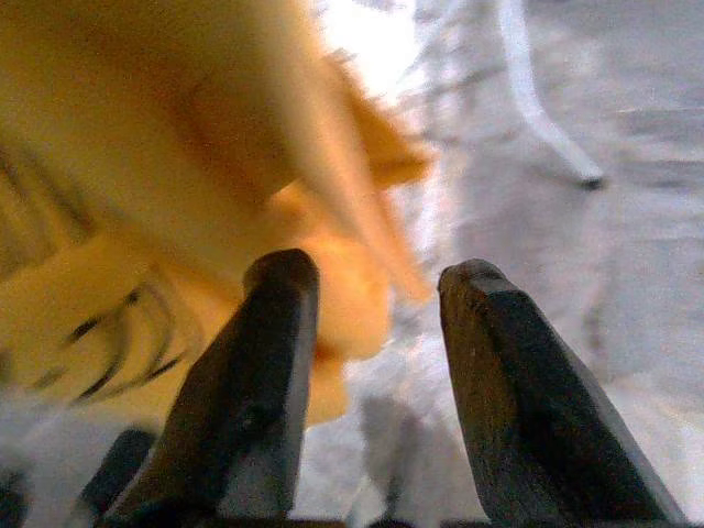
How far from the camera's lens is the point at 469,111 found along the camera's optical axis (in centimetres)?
91.2

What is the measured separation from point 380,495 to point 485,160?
0.63 meters

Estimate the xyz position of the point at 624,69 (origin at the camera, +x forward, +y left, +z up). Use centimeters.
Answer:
(95.8, -59.2, 41.4)

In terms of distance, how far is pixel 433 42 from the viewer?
0.98 meters

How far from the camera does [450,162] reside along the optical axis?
2.861 ft

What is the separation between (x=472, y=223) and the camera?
2.729 ft

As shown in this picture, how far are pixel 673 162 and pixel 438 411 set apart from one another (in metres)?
0.69

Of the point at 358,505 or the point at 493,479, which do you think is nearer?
the point at 493,479

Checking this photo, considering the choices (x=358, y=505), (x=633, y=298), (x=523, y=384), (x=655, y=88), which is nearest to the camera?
(x=523, y=384)

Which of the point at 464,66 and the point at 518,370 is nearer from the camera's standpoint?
the point at 518,370

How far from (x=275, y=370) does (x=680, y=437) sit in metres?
0.85

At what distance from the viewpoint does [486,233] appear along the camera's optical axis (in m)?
0.83

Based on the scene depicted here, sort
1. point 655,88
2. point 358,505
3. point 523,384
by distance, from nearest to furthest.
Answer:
point 523,384 < point 358,505 < point 655,88

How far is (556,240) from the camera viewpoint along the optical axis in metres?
0.83

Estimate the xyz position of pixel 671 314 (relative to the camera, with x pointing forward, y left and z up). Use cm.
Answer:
(78.7, -57.0, -9.4)

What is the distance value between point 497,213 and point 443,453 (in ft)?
1.43

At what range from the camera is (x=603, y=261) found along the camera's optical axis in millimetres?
816

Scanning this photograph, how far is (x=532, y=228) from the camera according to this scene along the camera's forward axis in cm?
83.3

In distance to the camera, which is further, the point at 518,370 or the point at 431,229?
the point at 431,229

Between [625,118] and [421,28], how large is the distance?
1.552ft

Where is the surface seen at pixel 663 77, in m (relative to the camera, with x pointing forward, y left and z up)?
(0.953, -0.674, 0.395)

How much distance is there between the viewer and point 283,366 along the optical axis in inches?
2.53
